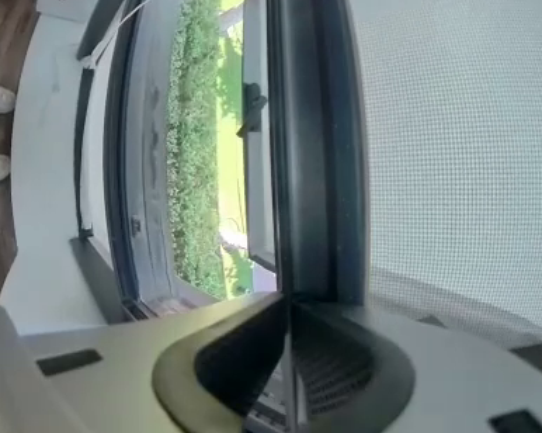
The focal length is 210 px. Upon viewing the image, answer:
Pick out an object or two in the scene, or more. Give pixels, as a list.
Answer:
- bar (312, 82)

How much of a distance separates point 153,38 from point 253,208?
0.439 metres

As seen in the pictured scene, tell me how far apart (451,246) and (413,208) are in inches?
2.79

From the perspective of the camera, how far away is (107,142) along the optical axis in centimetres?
28.9

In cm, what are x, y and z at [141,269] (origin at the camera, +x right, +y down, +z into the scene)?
(-23.1, 9.8, 35.2)

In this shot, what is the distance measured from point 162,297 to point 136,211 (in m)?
0.173

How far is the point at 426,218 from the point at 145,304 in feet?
1.531

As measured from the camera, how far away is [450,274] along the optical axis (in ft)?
0.731

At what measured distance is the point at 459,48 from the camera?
15.2cm

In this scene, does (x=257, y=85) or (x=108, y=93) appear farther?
(x=257, y=85)

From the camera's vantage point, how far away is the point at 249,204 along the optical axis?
1.722ft

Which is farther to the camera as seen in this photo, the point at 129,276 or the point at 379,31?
the point at 129,276

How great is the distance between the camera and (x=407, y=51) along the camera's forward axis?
20.5 centimetres

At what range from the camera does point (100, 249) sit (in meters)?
0.714

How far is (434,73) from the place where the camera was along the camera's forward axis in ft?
0.617

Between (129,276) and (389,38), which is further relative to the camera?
(129,276)

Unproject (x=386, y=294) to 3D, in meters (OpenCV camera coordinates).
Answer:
(0.173, 0.123, 0.293)

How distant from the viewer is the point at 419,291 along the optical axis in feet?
0.838
